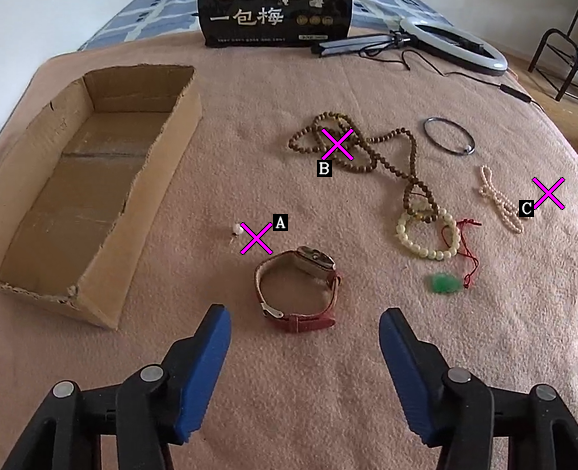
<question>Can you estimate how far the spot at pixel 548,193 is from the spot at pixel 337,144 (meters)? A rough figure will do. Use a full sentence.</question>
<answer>The spot at pixel 548,193 lies at a distance from the spot at pixel 337,144 of about 0.28m.</answer>
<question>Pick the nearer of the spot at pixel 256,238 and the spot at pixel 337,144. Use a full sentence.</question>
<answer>In this photo, of the spot at pixel 256,238 and the spot at pixel 337,144, the one closer to the camera is the spot at pixel 256,238.</answer>
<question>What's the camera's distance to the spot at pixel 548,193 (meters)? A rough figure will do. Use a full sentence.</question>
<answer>The range from the camera to the spot at pixel 548,193 is 0.30m.</answer>
